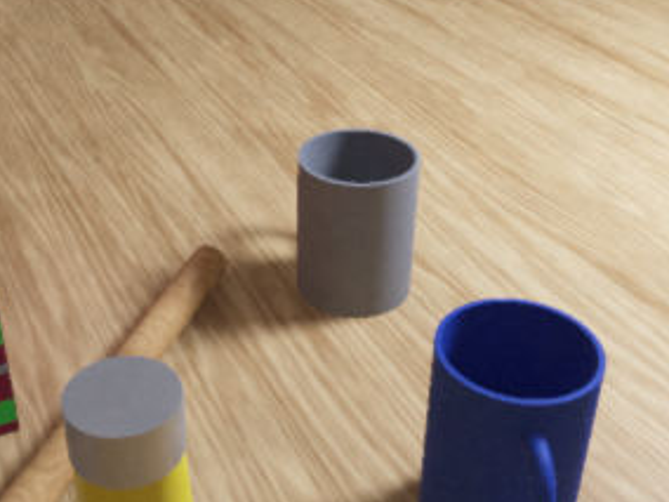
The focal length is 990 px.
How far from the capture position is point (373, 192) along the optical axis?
0.599m

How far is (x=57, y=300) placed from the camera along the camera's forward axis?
2.153 feet

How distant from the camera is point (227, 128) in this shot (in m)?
0.879

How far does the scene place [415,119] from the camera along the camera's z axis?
902 millimetres

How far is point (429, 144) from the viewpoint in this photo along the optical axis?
86.0 centimetres

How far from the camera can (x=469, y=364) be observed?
508mm
